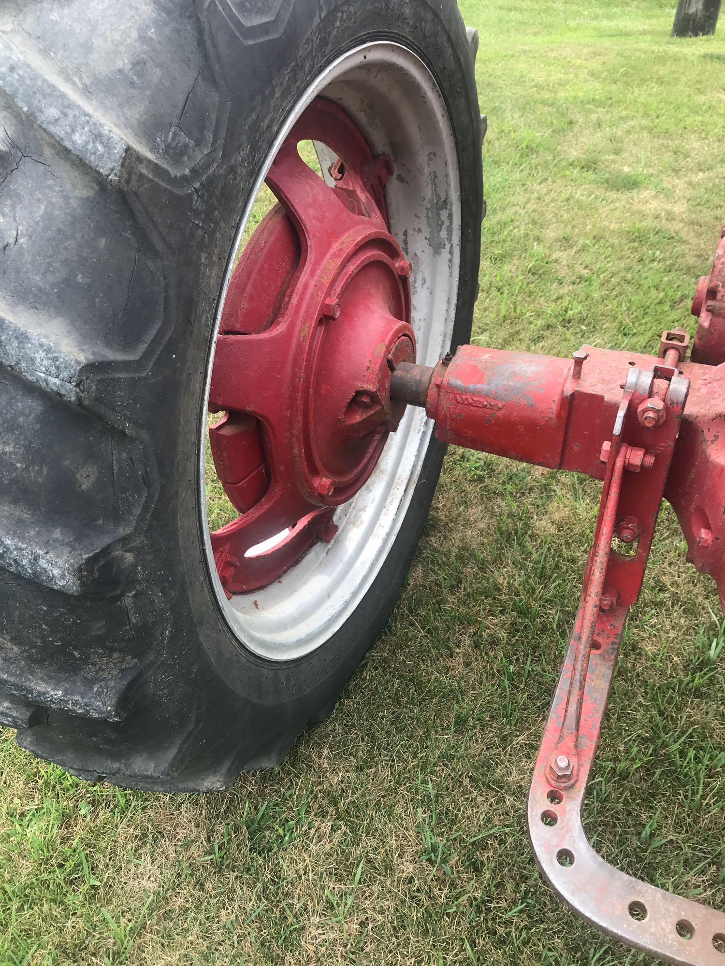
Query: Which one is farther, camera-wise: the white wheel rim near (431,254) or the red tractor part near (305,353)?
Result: The white wheel rim.
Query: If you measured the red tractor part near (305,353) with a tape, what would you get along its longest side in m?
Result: 0.71 m.
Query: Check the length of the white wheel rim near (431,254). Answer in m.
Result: 1.05 m.
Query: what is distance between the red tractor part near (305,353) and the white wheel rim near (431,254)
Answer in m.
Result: 0.50 m.
